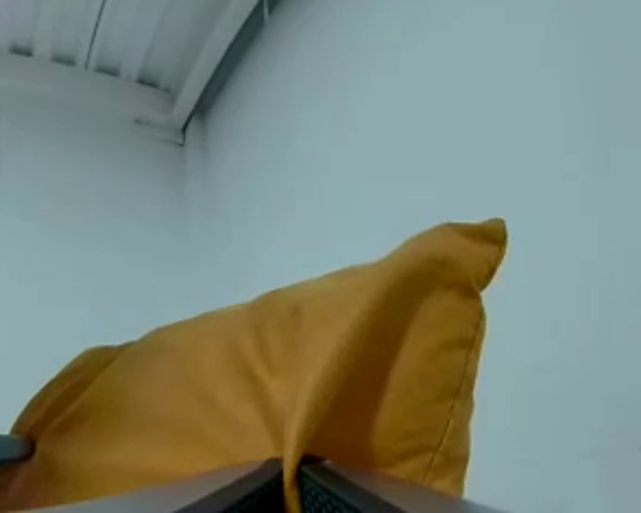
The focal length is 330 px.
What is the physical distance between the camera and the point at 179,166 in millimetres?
1764

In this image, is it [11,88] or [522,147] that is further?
[11,88]

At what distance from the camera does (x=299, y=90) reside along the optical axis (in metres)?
1.151

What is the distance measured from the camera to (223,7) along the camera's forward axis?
4.773 feet

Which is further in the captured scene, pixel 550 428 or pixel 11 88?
pixel 11 88

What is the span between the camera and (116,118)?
1.610 meters

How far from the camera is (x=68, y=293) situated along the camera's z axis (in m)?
1.105

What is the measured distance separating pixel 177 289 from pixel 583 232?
4.809ft

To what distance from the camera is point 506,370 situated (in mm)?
525

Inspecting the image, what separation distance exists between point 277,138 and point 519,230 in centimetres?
91.5

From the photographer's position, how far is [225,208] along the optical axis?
55.81 inches

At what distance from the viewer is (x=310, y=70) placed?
3.672ft

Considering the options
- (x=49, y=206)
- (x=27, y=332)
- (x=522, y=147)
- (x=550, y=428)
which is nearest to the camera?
(x=550, y=428)

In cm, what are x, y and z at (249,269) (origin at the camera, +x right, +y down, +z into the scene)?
(-26.2, 4.7, 119.7)

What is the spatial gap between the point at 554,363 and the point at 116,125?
209.4 centimetres

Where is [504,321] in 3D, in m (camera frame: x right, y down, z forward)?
(0.331, 0.111, 0.546)

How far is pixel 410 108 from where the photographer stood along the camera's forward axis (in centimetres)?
77.5

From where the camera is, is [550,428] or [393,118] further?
[393,118]

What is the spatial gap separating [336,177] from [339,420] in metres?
0.880

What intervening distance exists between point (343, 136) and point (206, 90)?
1276mm

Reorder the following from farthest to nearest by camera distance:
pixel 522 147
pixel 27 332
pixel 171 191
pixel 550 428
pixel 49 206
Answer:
pixel 171 191 → pixel 49 206 → pixel 27 332 → pixel 522 147 → pixel 550 428

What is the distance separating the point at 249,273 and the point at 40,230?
93.7cm

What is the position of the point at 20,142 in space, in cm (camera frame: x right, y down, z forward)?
(-140.6, -58.1, 118.9)
